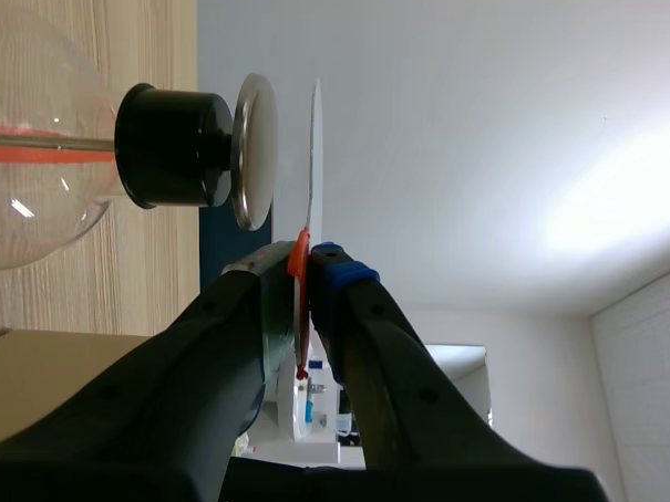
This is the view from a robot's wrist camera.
From pixel (608, 132), how far is pixel (532, 50) in inches? Digits only.
17.5

Give me the direct distance from pixel (240, 65) to pixel (440, 66). Give it in inches. Digits only.
20.9

How far is pixel (290, 110) from where the picture was taken in inches? Digits only.
51.3

Pixel (471, 372) farther than pixel (240, 65) by in inches? Digits only.
67.9

From where this photo was taken, how far away is pixel (608, 132) in inches? Digits only.
51.3

Roughly how far is pixel (471, 372) from pixel (290, 110) in the actual scene in inches? Digits only.
89.0

Quick one: depth of pixel (440, 66) in inches? Digits only.
44.5

Can you tell how far pixel (532, 50) is from the camera in inches? Digits only.
42.1

